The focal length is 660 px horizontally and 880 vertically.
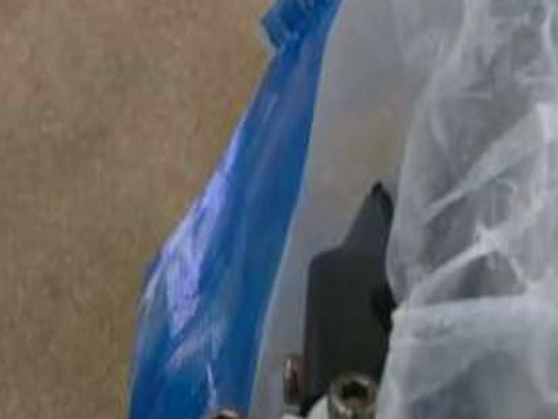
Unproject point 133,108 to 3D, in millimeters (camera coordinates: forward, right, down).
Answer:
(551, -115, -61)

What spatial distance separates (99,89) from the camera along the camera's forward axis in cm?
55.0

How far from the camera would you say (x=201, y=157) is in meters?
0.545

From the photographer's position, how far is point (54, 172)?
0.510m

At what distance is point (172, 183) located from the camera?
1.740 ft

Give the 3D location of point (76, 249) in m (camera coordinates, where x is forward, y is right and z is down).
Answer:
(0.489, -0.143, 0.022)

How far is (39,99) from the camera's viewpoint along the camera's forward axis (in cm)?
53.3

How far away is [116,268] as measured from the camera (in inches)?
19.34

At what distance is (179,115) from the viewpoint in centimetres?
56.0

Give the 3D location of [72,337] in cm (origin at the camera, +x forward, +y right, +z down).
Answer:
(46.2, -13.9, 6.6)

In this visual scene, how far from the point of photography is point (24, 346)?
452mm

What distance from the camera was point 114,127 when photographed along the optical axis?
0.539 meters
